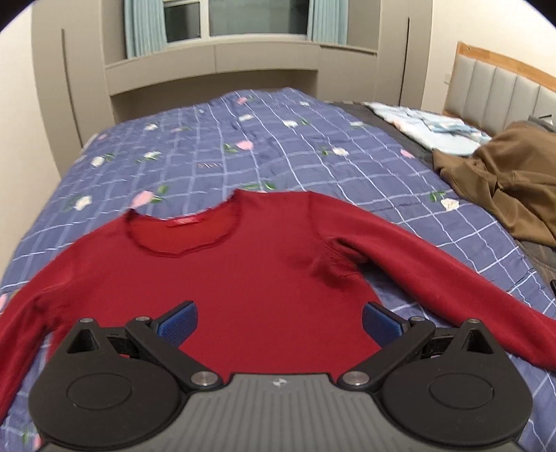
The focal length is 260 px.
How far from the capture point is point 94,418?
0.115 feet

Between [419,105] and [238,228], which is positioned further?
[419,105]

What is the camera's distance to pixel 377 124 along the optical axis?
93.2cm

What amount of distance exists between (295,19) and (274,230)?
2495 millimetres

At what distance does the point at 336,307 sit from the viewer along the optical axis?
259 millimetres

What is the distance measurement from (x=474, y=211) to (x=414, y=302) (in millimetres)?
294

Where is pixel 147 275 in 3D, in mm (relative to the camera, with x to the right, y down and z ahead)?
(-168, 43, 294)

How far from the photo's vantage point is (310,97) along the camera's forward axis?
1.028m

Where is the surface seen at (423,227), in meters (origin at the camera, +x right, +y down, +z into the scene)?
(0.230, -0.021, 0.371)

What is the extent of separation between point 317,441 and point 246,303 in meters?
0.236

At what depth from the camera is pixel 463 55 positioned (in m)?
1.029

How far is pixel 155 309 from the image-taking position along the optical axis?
25.5 cm

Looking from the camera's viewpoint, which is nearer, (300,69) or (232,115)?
(232,115)

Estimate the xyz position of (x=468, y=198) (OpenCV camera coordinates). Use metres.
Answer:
(0.399, -0.092, 0.435)

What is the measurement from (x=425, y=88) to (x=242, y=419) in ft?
8.218

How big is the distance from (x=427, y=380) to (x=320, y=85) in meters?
1.893

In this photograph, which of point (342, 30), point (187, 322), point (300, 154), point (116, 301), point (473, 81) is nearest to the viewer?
point (187, 322)

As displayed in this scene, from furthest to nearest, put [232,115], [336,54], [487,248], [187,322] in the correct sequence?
[336,54] → [232,115] → [487,248] → [187,322]

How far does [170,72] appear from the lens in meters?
1.223

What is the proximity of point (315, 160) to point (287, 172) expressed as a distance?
0.257 feet

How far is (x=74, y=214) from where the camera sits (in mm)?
415

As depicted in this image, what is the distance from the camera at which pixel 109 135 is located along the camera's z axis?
80.0 cm
